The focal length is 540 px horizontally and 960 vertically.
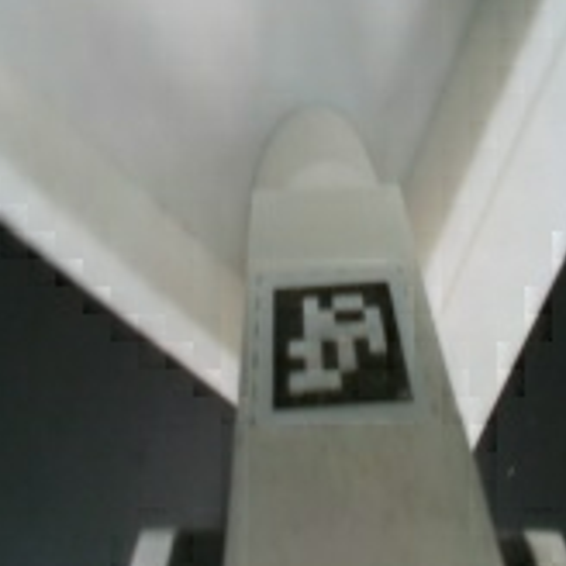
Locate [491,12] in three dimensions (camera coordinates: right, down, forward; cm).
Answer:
(5.0, -3.7, 12.9)

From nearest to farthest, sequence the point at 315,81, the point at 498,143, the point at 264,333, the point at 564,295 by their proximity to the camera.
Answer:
the point at 264,333
the point at 498,143
the point at 315,81
the point at 564,295

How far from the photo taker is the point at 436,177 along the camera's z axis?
12.9cm

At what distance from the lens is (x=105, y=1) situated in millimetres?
131

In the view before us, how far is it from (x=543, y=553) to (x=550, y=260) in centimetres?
5.4

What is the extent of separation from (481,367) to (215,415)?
0.08m

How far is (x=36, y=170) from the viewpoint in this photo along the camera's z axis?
11.9 cm

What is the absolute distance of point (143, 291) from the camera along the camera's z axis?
121 mm

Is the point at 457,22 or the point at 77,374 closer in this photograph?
the point at 457,22

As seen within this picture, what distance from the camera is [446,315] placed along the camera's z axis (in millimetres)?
127

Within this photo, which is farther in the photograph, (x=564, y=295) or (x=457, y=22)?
(x=564, y=295)

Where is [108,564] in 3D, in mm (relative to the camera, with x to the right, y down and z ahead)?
(-55, 50, 175)

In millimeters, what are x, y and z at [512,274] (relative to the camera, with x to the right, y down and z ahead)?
(53, -1, 125)

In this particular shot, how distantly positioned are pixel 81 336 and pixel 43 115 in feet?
0.12

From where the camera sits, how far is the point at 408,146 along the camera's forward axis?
0.14 meters

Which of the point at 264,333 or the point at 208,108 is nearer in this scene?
the point at 264,333

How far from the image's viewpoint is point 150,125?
13.9 centimetres

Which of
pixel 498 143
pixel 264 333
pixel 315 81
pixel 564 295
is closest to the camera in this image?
pixel 264 333

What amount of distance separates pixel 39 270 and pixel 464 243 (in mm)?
109

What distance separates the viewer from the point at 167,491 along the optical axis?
16.9 centimetres

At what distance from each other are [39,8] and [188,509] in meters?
0.09

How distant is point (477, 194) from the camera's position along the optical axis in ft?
0.39

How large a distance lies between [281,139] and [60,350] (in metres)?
0.07
